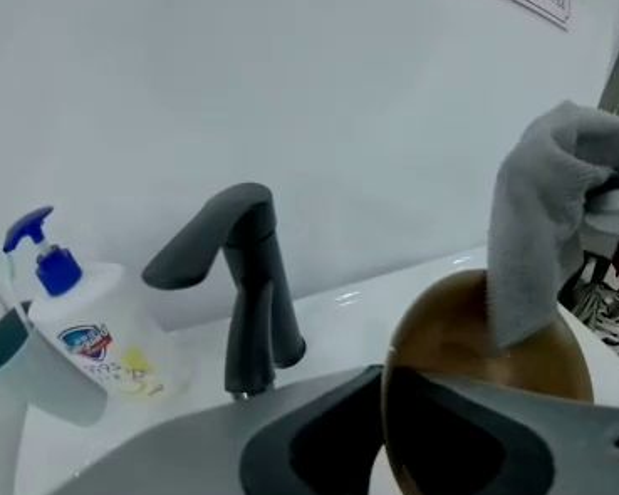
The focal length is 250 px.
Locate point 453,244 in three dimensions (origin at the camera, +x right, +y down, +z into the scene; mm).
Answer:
(215, -5, 338)

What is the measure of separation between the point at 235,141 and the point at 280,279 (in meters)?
0.136

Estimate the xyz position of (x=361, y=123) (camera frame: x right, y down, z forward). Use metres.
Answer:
(0.048, -0.128, 0.241)

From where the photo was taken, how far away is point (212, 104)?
0.709 feet

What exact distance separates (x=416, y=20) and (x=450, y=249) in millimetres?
305

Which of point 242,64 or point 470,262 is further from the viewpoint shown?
point 470,262

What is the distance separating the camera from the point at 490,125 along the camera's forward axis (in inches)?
9.86

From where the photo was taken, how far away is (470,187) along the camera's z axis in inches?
11.61

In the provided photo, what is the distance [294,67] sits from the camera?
0.208 m

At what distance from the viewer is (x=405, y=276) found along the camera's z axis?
12.43 inches

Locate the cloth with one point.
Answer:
[539, 224]

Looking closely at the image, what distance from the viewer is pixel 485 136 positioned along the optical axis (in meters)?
0.258

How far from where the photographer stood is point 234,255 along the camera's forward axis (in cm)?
17.6

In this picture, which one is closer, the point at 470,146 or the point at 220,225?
the point at 220,225

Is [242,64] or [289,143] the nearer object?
[242,64]

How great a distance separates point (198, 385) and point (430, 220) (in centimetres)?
33.6

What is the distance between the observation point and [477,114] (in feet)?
0.796

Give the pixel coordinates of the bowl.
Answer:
(443, 333)

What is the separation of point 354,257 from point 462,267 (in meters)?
0.157
